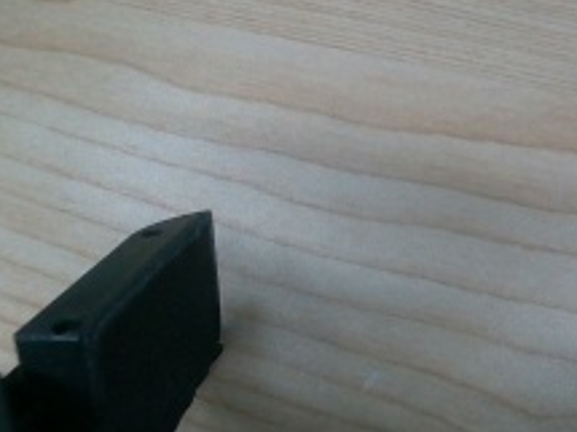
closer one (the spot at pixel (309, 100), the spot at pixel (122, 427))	spot at pixel (122, 427)
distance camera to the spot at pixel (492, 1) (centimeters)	13.3
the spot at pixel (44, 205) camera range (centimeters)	12.4
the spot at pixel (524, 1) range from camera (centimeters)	13.1
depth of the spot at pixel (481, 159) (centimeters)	11.3
